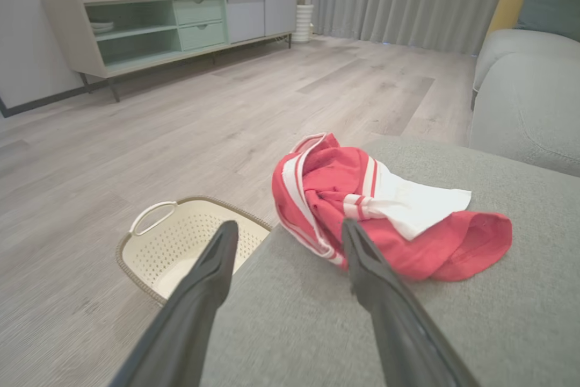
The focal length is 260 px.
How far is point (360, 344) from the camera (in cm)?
17.0
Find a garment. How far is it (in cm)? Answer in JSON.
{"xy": [427, 253], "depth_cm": 19.3}
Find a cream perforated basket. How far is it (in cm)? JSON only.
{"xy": [175, 241], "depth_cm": 62.0}
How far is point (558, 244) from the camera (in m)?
0.219
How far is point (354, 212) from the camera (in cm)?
20.4
